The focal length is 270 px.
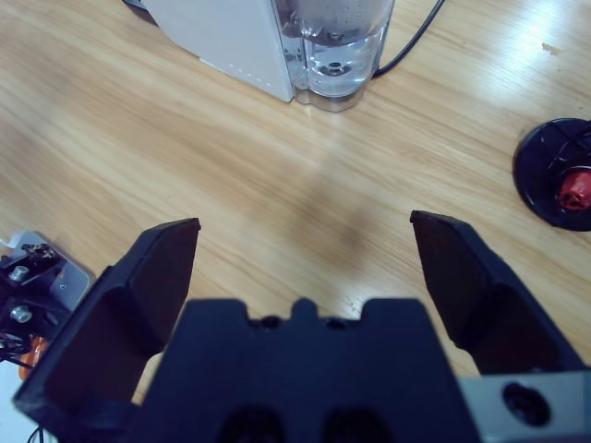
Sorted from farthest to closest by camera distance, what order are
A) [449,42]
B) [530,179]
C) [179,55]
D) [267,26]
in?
[179,55]
[449,42]
[530,179]
[267,26]

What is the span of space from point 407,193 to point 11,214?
46.0 centimetres

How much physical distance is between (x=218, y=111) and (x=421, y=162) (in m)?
0.227

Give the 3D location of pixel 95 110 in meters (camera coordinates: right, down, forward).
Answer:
(-0.251, -0.150, 0.327)

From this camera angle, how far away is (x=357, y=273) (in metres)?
0.266

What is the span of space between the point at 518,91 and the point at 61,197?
0.513 metres

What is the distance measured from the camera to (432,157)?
0.901 feet

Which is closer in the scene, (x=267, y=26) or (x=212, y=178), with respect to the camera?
(x=267, y=26)

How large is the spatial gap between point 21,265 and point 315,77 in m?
0.347

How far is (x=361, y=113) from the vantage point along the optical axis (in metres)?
0.290

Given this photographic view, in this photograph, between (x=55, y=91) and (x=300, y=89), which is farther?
(x=55, y=91)

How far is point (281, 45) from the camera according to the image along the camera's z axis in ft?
0.731

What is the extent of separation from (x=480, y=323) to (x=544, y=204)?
241 mm

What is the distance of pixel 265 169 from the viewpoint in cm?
29.2

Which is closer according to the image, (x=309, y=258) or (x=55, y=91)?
(x=309, y=258)

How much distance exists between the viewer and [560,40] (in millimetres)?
276

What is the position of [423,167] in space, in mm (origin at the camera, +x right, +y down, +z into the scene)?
(120, -67, 274)

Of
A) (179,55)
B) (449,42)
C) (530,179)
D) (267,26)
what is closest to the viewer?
(267,26)

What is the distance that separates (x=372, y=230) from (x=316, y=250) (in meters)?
0.059

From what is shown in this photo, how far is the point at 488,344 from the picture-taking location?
0.082 meters

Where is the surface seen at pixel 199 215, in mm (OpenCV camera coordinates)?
(-111, -20, 293)

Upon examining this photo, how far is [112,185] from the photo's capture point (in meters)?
0.310

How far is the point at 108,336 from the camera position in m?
0.074
